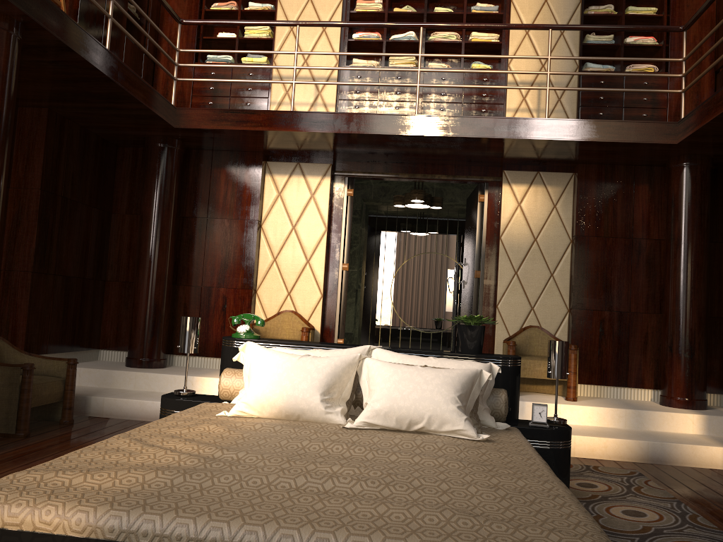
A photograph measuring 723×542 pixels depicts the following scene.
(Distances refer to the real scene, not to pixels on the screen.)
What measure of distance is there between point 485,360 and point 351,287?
4023 mm

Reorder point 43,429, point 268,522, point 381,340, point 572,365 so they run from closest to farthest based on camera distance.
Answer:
point 268,522 < point 43,429 < point 572,365 < point 381,340

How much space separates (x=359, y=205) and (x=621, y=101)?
9.62 feet

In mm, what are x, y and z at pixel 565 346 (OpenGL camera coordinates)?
(962, -355, -2956)

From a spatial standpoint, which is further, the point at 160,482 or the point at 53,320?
the point at 53,320

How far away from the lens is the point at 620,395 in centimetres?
509

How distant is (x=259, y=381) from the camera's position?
2491 mm

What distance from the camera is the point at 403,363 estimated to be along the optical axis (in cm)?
274

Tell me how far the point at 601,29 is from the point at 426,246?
3.23m

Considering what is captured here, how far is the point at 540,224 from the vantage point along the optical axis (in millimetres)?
5327

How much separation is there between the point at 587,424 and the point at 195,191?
147 inches

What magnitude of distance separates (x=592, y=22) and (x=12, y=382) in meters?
5.45

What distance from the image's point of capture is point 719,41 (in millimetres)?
4044

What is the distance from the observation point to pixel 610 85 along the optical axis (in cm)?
542

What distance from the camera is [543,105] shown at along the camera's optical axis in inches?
213

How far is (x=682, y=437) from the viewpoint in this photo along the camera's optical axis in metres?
4.22

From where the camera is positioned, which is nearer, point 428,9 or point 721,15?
point 721,15

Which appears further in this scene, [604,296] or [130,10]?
[130,10]

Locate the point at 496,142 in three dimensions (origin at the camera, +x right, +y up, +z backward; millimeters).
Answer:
(1037, 982, -4800)

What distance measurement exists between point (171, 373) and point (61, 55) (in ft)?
7.90

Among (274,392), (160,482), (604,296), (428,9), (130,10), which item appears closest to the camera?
(160,482)

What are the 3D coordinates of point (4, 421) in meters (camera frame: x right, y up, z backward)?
(-2.04, -0.86, -3.58)

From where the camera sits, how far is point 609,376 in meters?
5.09
